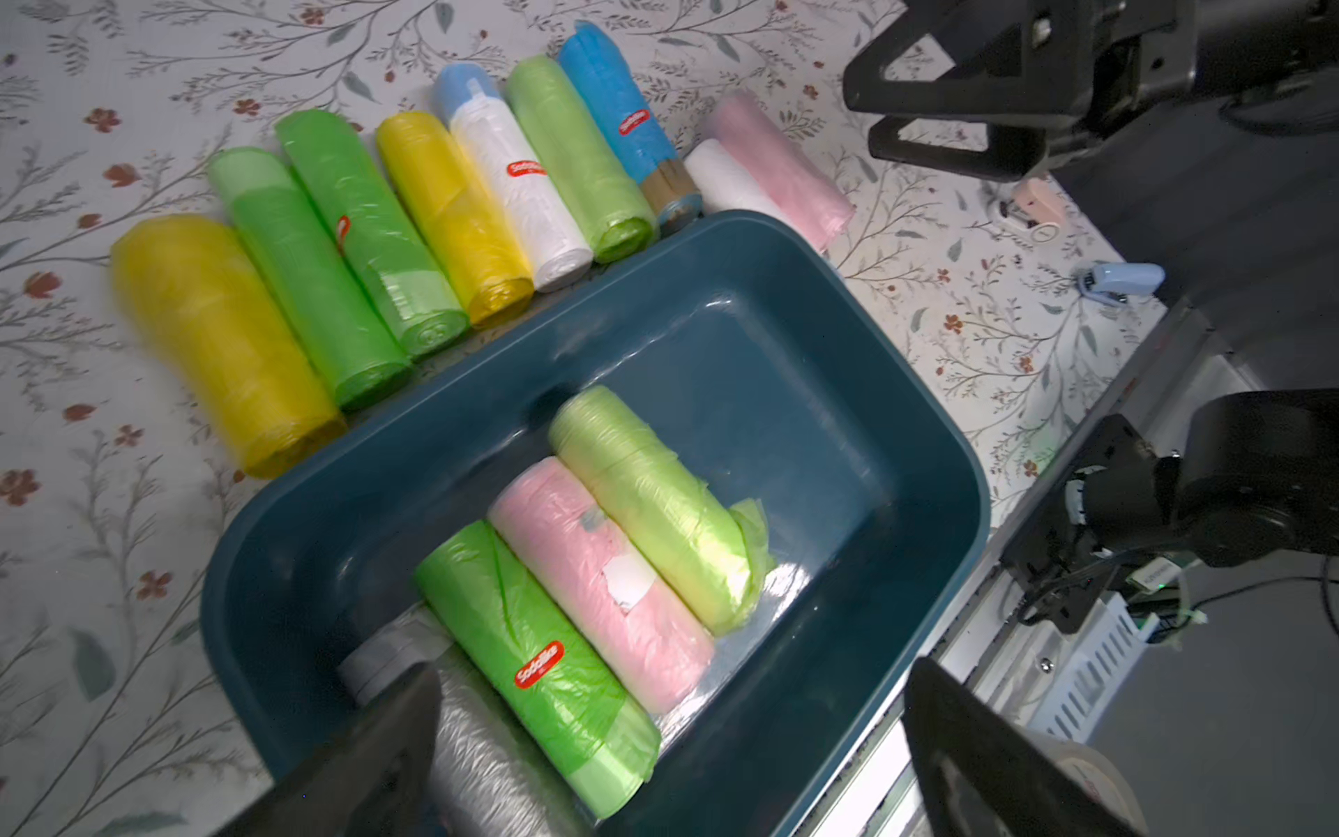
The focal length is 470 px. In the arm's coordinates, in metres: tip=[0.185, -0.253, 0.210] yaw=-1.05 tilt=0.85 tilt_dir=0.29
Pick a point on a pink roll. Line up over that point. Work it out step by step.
Pink roll: at (574, 547)
Spot straight below the gripper: (594, 633)
Error right in the image ~ -0.013 m
Error up in the image ~ 0.037 m
Image right, in the arm's axes = (cos(yaw), sin(yaw)) = (cos(-1.05), sin(-1.05)) = (0.498, -0.867)
Image up, in the arm's axes = (-sin(yaw), cos(yaw)) = (0.867, 0.498)
Move = error right * image right + error up * image up = -0.013 * (0.498, -0.867) + 0.037 * (0.867, 0.498) = (0.026, 0.030) m
Goal = tip + move = (0.185, -0.253) + (0.026, 0.030) = (0.211, -0.223) m
Length of the move = sqrt(0.026**2 + 0.030**2) = 0.040 m
Lined up already (within 0.02 m)? 0.040 >= 0.02, so no
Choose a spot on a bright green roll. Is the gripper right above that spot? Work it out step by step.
Bright green roll: at (602, 196)
Spot straight below the gripper: (594, 633)
Error right in the image ~ -0.008 m
Error up in the image ~ 0.247 m
Image right, in the arm's axes = (cos(yaw), sin(yaw)) = (cos(-1.05), sin(-1.05)) = (0.498, -0.867)
Image up, in the arm's axes = (-sin(yaw), cos(yaw)) = (0.867, 0.498)
Move = error right * image right + error up * image up = -0.008 * (0.498, -0.867) + 0.247 * (0.867, 0.498) = (0.210, 0.130) m
Goal = tip + move = (0.185, -0.253) + (0.210, 0.130) = (0.395, -0.123) m
Length of the move = sqrt(0.210**2 + 0.130**2) = 0.247 m
Lined up (within 0.02 m)? 0.247 >= 0.02, so no
